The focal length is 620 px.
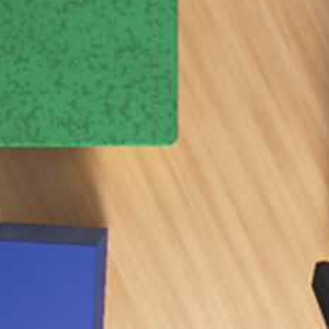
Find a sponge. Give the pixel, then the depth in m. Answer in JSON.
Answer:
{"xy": [25, 45], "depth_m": 0.205}

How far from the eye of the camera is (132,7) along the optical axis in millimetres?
205

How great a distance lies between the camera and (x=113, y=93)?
8.11 inches

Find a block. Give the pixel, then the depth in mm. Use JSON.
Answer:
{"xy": [35, 297], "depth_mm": 194}

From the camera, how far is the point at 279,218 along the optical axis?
0.23 metres

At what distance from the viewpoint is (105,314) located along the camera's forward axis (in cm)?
23.6

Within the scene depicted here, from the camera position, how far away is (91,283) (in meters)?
0.19

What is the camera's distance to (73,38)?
0.20 meters
